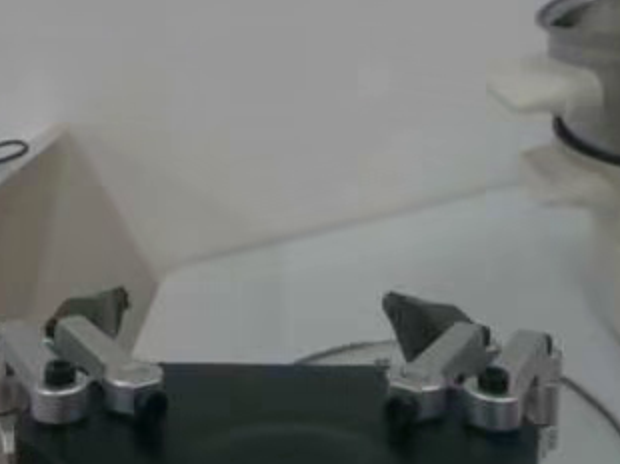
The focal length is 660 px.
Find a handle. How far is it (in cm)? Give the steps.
Location: (539, 85)
Edge pixels: (491, 79), (600, 89)
Span in pixels = √((600 − 491)² + (89 − 79)²) = 109 px
True span ≈ 6.5 cm
Distance = focal length × true span ÷ span in pixels = 660 × 6.5 ÷ 109 = 39.4 cm
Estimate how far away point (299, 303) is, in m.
0.61
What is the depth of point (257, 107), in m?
0.71
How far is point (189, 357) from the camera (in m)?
0.58
